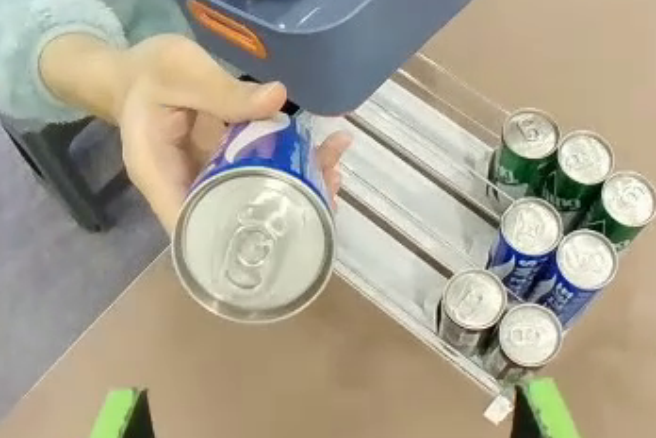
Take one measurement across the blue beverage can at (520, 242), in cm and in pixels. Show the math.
Actual span ≈ 4.5 cm
Endpoints: (500, 231), (547, 258)
Span in pixels = sqrt((547 - 500)^2 + (258 - 231)^2) = 54 px
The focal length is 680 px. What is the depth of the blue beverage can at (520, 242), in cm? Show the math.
Distance = focal length * actual span / span in pixels = 680 * 4.5 / 54 = 56.7 cm
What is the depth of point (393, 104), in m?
0.761
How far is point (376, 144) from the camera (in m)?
0.741
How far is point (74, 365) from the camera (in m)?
0.662
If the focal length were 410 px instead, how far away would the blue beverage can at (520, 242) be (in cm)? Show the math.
Distance = focal length * actual span / span in pixels = 410 * 4.5 / 54 = 34.2 cm
